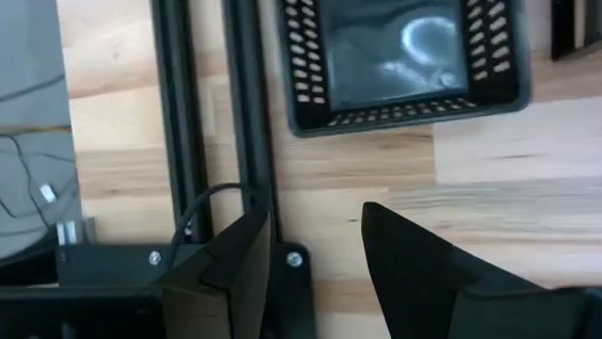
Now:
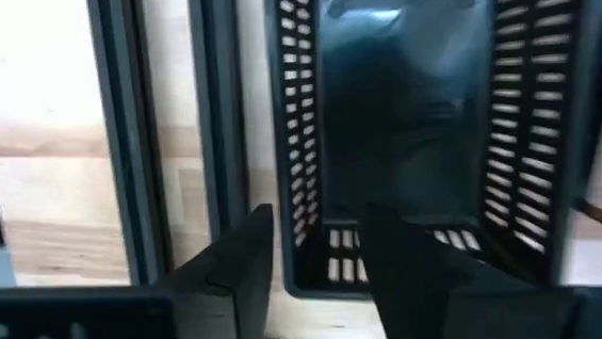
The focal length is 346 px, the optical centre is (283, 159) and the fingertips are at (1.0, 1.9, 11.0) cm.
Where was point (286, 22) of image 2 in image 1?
out of view
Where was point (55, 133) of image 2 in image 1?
[119, 71]
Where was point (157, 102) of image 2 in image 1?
[194, 32]
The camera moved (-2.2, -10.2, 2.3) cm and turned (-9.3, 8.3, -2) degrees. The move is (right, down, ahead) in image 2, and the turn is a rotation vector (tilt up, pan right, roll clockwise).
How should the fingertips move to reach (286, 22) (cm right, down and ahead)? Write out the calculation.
In image 1: out of view, so can't triangulate
Estimated depth: about 14.7 cm
Right of the camera = (x - centre x) * depth / focal length = (286 - 283) * 14.7 / 346 = 0.1 cm
Down from the camera = (y - centre y) * depth / focal length = (22 - 159) * 14.7 / 346 = -5.8 cm
Offset = (right, down, depth) - fingertips = (0.1, -5.8, 14.7) - (1.0, 1.9, 11.0) = (-0.9, -7.7, 3.7) cm
Between the fingers? no
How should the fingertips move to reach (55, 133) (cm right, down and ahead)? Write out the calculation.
In image 1: (119, 71)
Lens distortion: small
Without the rotation = (119, 71) rotated by (9.3, -8.3, 2) degrees = (44, -11)
Parallax in y = -11 - 133 = -144 px
Pixels from centre = -11 - 159 = -170 px
Depth = (focal length * move down - pixels from centre * move ahead) / parallax = (346 * (-10.2) - (-170) * 2.3) / (-144) = (-3529.2 - (-391)) / (-144) = -3138.2 / (-144) = 21.8 cm
Right of the camera = (x - centre x) * depth / focal length = (55 - 283) * 21.8 / 346 = -14.4 cm
Down from the camera = (y - centre y) * depth / focal length = (133 - 159) * 21.8 / 346 = -1.6 cm
Offset = (right, down, depth) - fingertips = (-14.4, -1.6, 21.8) - (1.0, 1.9, 11.0) = (-15.4, -3.5, 10.8) cm
Between the fingers? no
